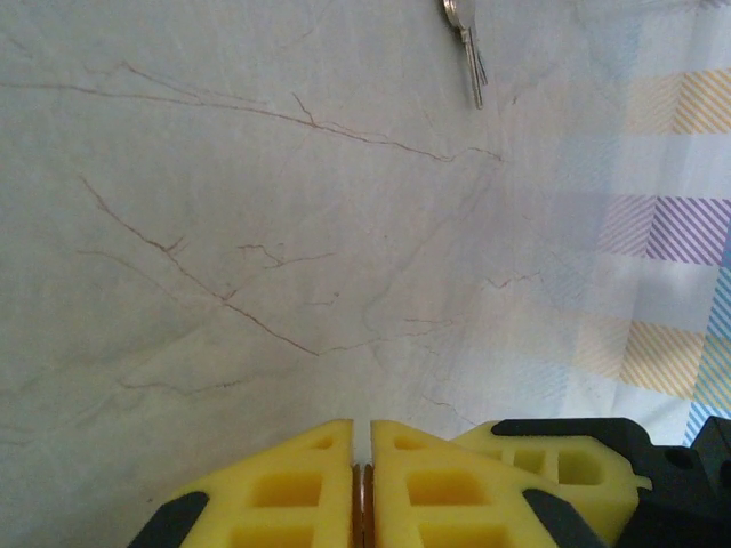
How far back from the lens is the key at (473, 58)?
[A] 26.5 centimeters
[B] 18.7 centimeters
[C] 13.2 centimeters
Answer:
C
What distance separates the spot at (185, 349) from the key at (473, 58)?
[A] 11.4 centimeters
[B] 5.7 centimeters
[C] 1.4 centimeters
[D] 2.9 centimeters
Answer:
A
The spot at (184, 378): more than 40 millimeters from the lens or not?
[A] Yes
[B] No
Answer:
A
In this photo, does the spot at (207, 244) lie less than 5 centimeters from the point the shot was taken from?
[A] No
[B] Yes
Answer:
A
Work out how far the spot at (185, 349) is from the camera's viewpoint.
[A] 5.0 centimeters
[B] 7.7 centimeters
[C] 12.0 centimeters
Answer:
B
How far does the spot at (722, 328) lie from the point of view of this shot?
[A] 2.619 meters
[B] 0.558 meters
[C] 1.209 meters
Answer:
B
